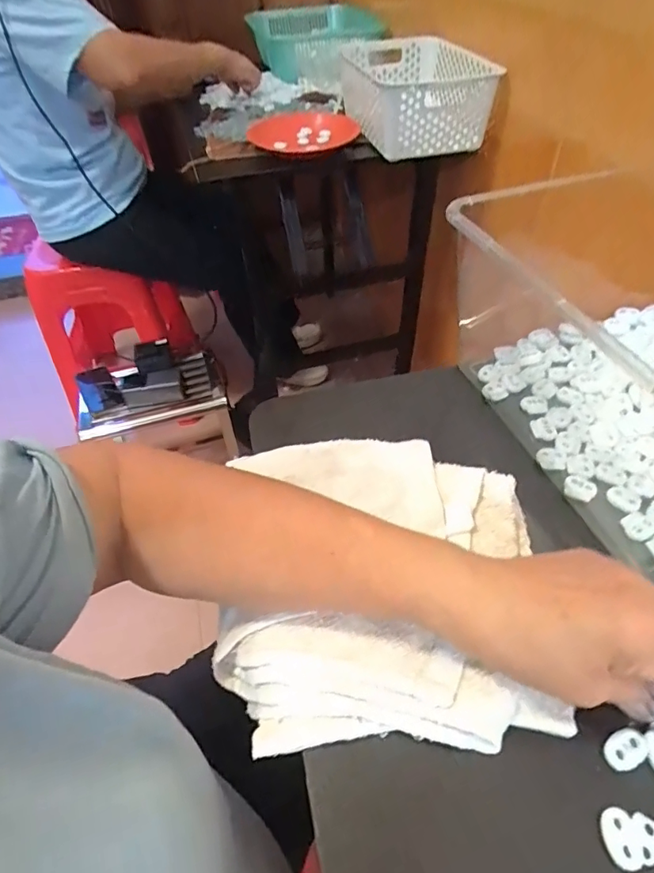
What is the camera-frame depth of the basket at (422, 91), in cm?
93.6
